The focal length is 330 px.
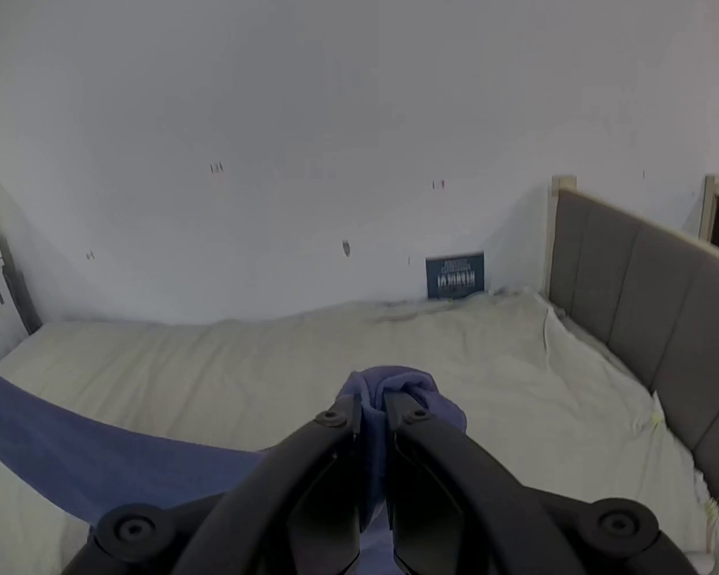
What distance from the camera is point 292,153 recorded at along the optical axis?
81.3cm

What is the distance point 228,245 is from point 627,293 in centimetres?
100.9

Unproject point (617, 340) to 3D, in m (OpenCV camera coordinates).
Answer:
(0.508, 0.121, 0.517)

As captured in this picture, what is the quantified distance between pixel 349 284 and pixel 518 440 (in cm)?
64.5

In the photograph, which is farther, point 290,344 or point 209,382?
point 290,344

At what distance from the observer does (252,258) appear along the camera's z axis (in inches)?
37.22

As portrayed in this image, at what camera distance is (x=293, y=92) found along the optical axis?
2.431ft

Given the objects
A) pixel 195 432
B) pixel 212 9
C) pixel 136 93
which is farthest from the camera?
pixel 136 93

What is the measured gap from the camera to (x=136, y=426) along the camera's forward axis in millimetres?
571

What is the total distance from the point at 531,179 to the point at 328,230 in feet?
1.974

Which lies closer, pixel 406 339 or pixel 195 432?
pixel 195 432

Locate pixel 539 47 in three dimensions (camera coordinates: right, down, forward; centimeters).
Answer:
(48.9, -65.0, 64.1)

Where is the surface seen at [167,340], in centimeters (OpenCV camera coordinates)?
(-59.5, 17.5, 91.1)

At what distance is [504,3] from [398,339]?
3.106ft

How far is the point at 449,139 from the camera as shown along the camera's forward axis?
781 mm

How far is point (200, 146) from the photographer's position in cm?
80.6

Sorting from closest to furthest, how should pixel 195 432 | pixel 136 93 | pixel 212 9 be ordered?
pixel 195 432 → pixel 212 9 → pixel 136 93

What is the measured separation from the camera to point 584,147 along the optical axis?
757mm

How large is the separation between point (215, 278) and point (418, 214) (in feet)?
2.132

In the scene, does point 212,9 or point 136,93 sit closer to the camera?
point 212,9

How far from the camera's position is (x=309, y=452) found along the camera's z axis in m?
0.074

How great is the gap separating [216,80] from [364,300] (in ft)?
2.533

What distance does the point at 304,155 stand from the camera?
814 mm
